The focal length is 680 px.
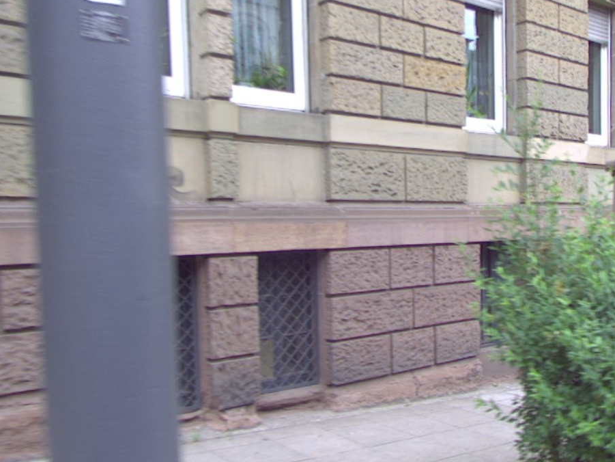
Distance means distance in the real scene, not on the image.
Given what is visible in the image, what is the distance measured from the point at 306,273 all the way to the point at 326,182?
0.81 m

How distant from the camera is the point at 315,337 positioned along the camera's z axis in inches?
236

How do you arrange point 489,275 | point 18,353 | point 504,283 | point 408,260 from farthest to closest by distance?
1. point 408,260
2. point 18,353
3. point 489,275
4. point 504,283

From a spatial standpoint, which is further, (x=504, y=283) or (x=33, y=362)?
(x=33, y=362)

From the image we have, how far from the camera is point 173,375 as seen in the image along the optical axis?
18.3 ft

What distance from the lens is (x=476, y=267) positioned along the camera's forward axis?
10.2 feet

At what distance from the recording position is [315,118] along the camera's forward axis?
5.87 meters

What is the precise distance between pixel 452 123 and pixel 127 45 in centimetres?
547

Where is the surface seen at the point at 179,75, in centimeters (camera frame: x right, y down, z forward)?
(-34, -39, 186)

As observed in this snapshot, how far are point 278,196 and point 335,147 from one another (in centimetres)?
69

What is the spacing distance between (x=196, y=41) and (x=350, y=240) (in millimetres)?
4088

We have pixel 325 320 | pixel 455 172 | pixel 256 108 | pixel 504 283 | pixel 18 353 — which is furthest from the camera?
pixel 455 172

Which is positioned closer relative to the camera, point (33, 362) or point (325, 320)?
point (33, 362)

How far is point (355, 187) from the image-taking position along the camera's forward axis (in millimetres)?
6038

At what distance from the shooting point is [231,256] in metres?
5.24

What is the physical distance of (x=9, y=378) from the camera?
4293mm

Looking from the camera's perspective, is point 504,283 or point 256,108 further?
point 256,108

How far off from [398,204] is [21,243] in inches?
130

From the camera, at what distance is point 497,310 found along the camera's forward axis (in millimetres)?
2845

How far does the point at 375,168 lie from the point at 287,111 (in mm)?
1004

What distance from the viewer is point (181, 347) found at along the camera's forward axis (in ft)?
17.3

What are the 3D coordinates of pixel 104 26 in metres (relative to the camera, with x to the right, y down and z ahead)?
(-0.50, -0.49, 1.77)

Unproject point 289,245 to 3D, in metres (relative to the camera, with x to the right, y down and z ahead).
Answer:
(-0.13, 0.11, 5.51)
